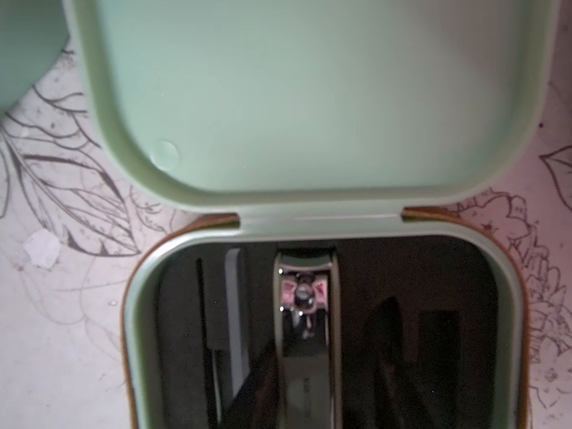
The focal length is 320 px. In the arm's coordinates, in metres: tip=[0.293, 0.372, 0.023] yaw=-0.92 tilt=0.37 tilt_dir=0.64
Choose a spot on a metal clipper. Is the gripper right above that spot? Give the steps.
Metal clipper: pixel (307, 373)
Where the gripper would land: (329, 365)
Offset right in the picture ≈ -0.007 m
Offset up in the picture ≈ 0.003 m
Picture right, in the arm's axes = (cos(yaw), sin(yaw)) = (cos(-0.92), sin(-0.92)) = (0.606, -0.796)
Picture up, in the arm's axes = (-sin(yaw), cos(yaw)) = (0.796, 0.606)
Move = offset right × picture right + offset up × picture up = -0.007 × (0.606, -0.796) + 0.003 × (0.796, 0.606) = (-0.002, 0.007) m
Target = tip + move = (0.293, 0.372) + (-0.002, 0.007) = (0.291, 0.379) m
Length of the move = √((-0.002)² + 0.007²) = 0.007 m
Lined up (within 0.02 m)? 0.007 < 0.02, so yes
